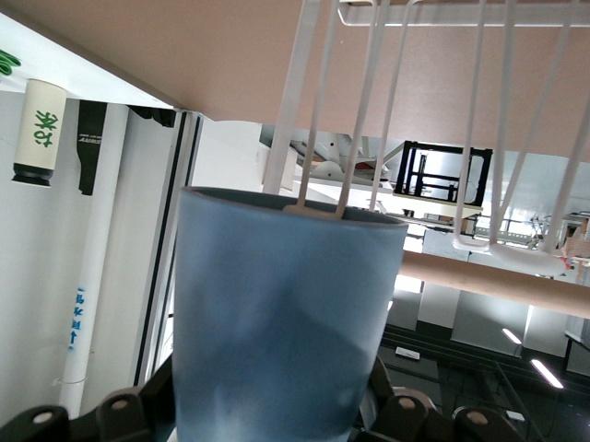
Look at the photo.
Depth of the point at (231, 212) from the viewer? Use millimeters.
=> It's 96 mm away.
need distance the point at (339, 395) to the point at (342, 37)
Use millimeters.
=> Roughly 279 mm in a straight line.
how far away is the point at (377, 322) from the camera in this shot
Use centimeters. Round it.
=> The point at (377, 322) sits about 11 cm away.
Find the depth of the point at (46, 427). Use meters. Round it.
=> 0.10 m, roughly.
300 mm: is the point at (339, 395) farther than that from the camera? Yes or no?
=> No.
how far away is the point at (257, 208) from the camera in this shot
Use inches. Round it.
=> The camera is 4 in from the point at (257, 208).
